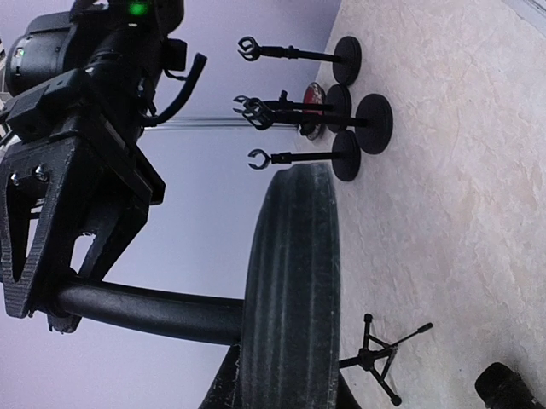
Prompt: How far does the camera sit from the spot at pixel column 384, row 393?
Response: Around 0.483m

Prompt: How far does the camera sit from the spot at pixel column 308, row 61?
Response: Around 0.828m

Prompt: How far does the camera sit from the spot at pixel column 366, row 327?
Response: Around 0.519m

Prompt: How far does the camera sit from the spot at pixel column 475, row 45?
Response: Around 0.271m

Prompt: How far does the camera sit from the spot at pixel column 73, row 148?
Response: Around 0.103m

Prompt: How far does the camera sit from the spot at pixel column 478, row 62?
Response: Around 0.274m

